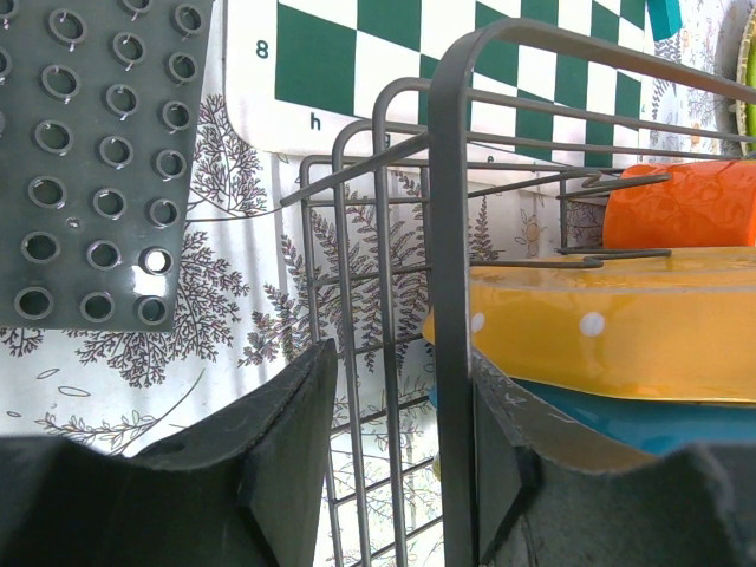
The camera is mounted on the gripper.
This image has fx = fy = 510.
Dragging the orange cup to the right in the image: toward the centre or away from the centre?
away from the centre
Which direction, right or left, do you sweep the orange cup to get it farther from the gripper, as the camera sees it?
right
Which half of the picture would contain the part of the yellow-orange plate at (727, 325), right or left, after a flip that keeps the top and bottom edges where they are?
left
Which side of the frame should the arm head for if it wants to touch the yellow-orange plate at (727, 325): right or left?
right
